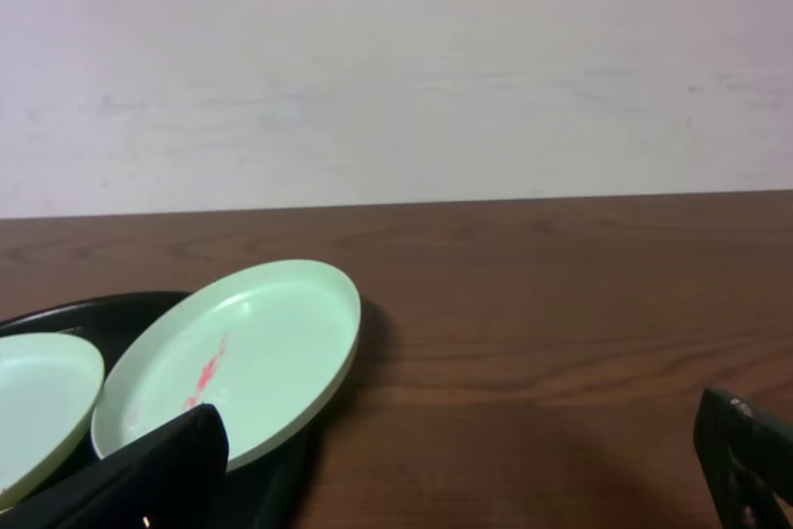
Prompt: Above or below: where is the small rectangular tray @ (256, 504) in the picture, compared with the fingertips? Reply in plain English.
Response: The small rectangular tray @ (256, 504) appears below the fingertips in the picture.

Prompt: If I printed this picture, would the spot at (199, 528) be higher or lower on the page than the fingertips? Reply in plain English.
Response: The spot at (199, 528) is lower in the picture.

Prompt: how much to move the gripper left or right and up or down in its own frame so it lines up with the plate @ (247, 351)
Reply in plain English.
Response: You'd move 147 mm to the left and 132 mm down.

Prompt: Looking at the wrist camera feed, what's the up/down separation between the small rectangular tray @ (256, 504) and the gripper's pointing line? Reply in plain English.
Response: It's 157 mm down.

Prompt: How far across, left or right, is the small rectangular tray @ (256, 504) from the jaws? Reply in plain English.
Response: Should be 105 mm to the left.

